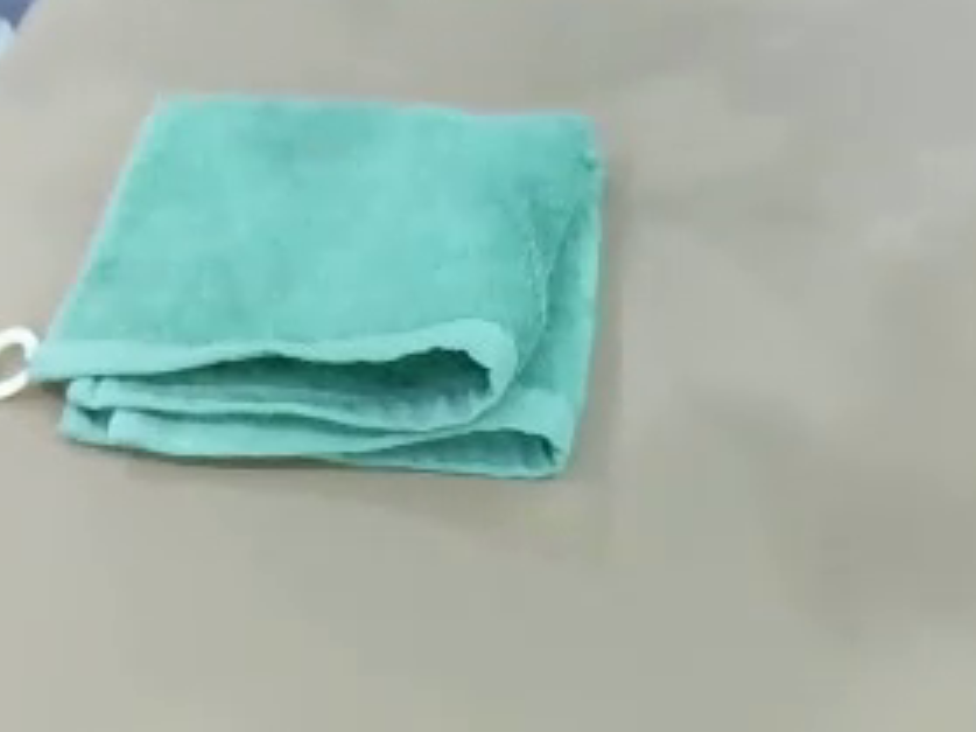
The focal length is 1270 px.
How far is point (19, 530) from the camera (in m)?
0.410
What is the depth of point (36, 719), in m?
0.370
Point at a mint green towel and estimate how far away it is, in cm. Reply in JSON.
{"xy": [323, 278], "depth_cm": 46.8}
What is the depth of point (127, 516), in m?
0.411
